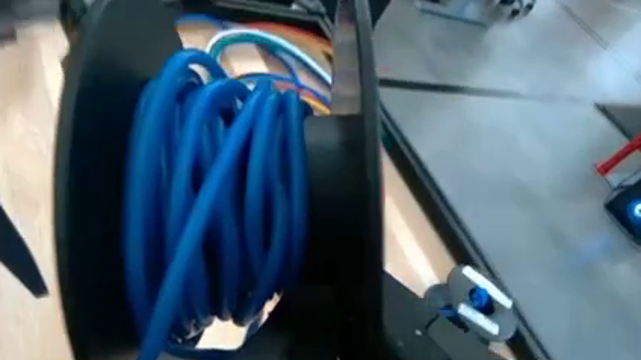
the black spool seen at x=337, y=195 camera depth = 0.1 meters
nearest to cam (the surface at x=581, y=6|the surface at x=407, y=153) = the surface at x=407, y=153
depth of the surface at x=463, y=41 = 3.1 meters
